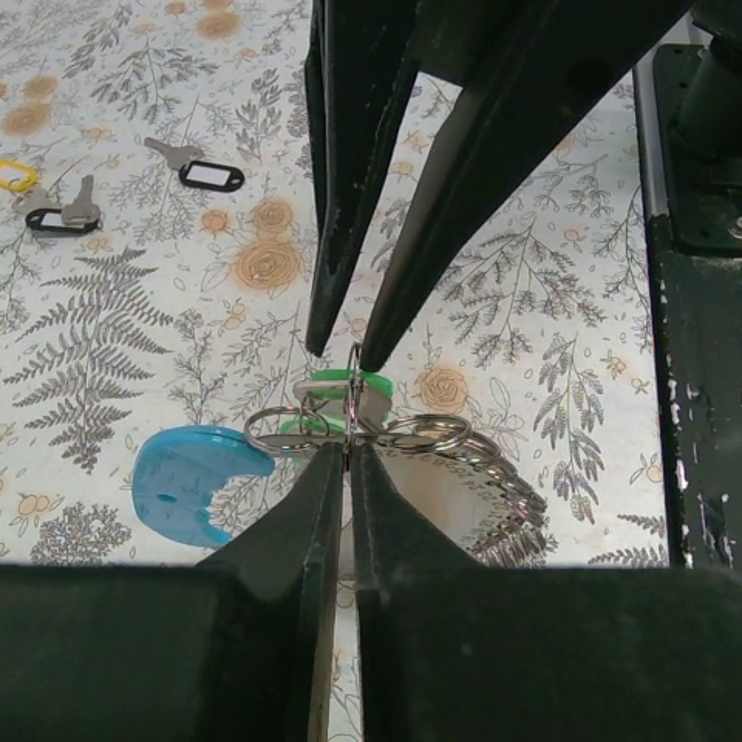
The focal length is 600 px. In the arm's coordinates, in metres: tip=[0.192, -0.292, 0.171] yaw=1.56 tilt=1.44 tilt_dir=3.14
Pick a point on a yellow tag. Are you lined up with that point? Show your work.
Yellow tag: at (13, 176)
Spot straight below the gripper: (344, 454)
Gap right in the picture: about -0.261 m
Gap up in the picture: about 0.297 m
Picture right, in the arm's axes = (cos(yaw), sin(yaw)) = (cos(1.56), sin(1.56)) = (0.011, 1.000)
Picture up, in the arm's axes = (-sin(yaw), cos(yaw)) = (-1.000, 0.011)
Move = gap right * picture right + gap up * picture up = -0.261 * (0.011, 1.000) + 0.297 * (-1.000, 0.011) = (-0.300, -0.258) m
Target = tip + move = (0.192, -0.292) + (-0.300, -0.258) = (-0.108, -0.550) m
Distance to move = sqrt((-0.300)^2 + (-0.258)^2) = 0.396 m
Lined up (within 0.02 m)? 0.396 >= 0.02, so no
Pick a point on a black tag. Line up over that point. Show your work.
Black tag: at (209, 176)
Spot straight below the gripper: (344, 454)
Gap right in the picture: about -0.112 m
Gap up in the picture: about 0.284 m
Picture right, in the arm's axes = (cos(yaw), sin(yaw)) = (cos(1.56), sin(1.56)) = (0.011, 1.000)
Picture up, in the arm's axes = (-sin(yaw), cos(yaw)) = (-1.000, 0.011)
Move = gap right * picture right + gap up * picture up = -0.112 * (0.011, 1.000) + 0.284 * (-1.000, 0.011) = (-0.285, -0.109) m
Target = tip + move = (0.192, -0.292) + (-0.285, -0.109) = (-0.093, -0.401) m
Distance to move = sqrt((-0.285)^2 + (-0.109)^2) = 0.305 m
Already lined up (within 0.02 m)? 0.305 >= 0.02, so no
